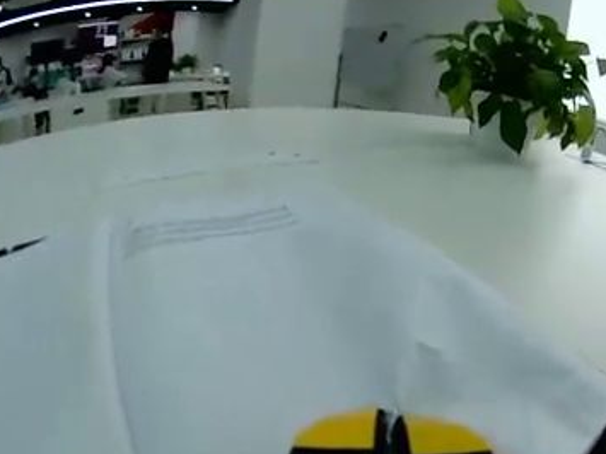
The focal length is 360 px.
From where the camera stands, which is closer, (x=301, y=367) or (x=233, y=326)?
(x=301, y=367)

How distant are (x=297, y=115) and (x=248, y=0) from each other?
2.319 m

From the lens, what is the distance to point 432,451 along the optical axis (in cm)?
7.3

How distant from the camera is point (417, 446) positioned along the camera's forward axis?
2.99 inches

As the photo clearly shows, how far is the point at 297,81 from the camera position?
2.735 metres

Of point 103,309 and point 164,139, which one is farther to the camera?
point 164,139

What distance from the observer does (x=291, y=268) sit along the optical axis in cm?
20.2

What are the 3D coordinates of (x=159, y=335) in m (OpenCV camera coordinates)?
(-0.067, 0.046, 0.148)

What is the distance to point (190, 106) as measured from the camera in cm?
458.0

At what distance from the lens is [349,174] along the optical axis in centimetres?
41.9

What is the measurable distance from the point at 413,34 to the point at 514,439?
11.168 ft

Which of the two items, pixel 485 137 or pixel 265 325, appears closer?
pixel 265 325

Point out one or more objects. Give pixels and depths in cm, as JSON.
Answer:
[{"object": "page", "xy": [284, 299], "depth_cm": 17.6}]

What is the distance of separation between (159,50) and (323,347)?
457.9 centimetres

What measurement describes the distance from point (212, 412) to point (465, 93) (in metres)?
0.707

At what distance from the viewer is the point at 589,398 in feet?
0.323

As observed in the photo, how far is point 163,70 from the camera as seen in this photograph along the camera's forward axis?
387.0cm

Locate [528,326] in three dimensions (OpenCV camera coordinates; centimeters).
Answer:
(10.7, 4.9, 14.4)
